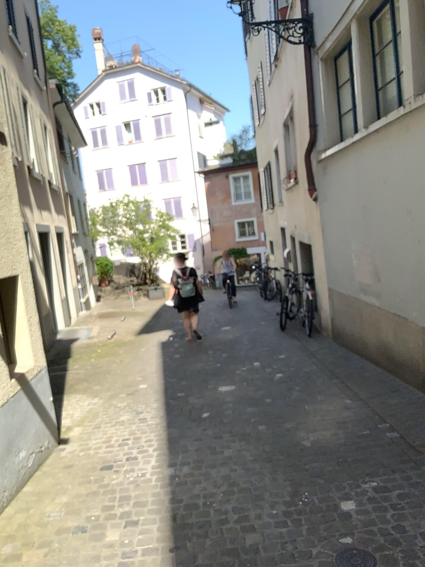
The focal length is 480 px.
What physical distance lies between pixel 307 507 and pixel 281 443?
91cm

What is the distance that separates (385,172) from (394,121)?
464 millimetres

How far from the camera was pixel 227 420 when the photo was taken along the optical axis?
13.9ft

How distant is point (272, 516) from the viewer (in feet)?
8.77

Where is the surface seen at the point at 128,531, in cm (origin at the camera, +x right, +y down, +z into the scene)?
(-48, 140, 267)

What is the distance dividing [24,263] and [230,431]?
7.22 ft

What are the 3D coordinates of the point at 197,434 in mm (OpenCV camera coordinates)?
(-137, 1281, 4004)

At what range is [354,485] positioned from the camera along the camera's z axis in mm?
2896

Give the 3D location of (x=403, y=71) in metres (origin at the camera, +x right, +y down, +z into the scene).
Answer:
(1.63, -1.81, 4.08)

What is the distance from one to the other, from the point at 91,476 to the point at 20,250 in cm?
183

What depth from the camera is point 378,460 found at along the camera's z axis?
3182 mm

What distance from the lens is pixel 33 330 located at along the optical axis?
13.5ft

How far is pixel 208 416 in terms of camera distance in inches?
174

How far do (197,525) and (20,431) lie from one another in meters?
1.54

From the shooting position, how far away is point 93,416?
4762 mm

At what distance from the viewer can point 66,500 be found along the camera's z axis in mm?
3092

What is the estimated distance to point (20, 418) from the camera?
3479mm
